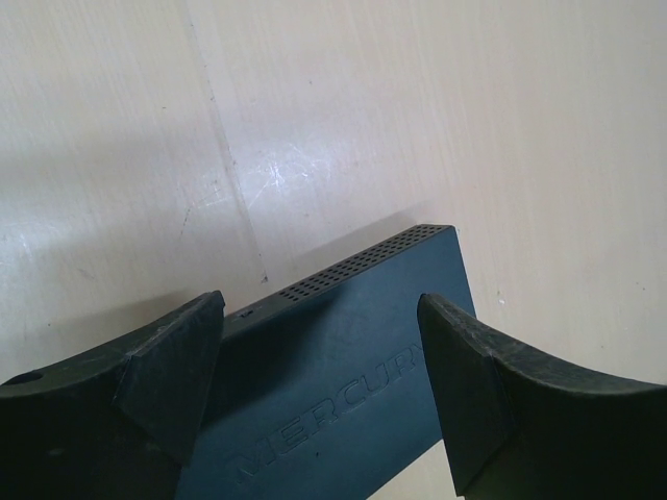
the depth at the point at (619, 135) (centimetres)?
30.0 centimetres
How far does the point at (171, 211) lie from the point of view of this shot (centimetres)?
15.6 centimetres
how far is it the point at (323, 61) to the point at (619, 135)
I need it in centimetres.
24.6 centimetres
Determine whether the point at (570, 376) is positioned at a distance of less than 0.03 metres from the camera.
nope
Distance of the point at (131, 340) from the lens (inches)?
3.9 inches
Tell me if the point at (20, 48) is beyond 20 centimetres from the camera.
nope
